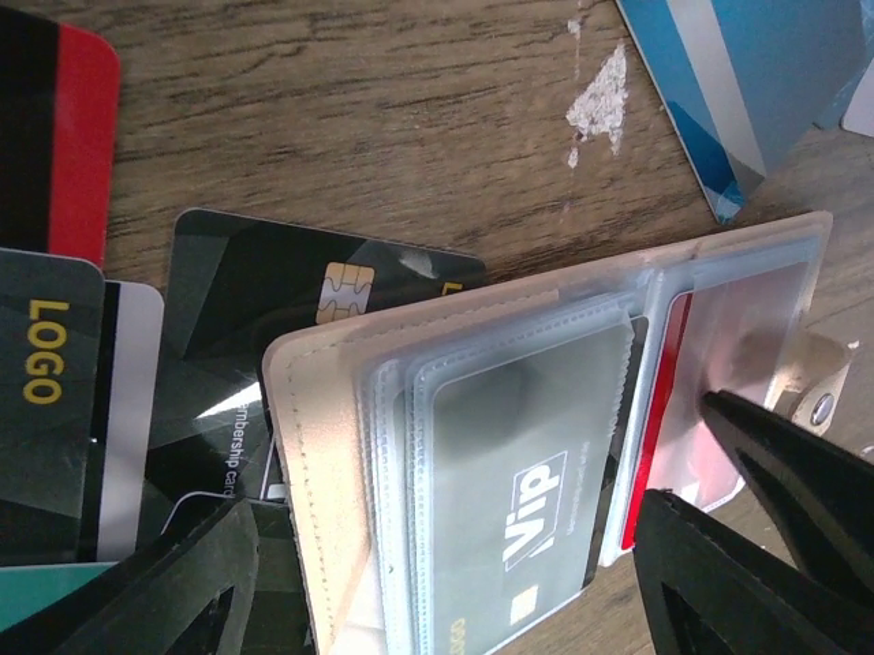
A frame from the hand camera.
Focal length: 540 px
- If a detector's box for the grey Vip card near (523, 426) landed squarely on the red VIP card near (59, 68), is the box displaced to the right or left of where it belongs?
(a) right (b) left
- (b)
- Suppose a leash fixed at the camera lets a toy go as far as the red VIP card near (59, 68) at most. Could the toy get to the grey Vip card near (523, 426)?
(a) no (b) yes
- (a)
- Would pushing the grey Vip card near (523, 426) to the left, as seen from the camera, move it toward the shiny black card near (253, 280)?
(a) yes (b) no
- (a)
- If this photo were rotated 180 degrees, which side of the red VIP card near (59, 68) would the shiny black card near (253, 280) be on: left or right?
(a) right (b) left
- (b)
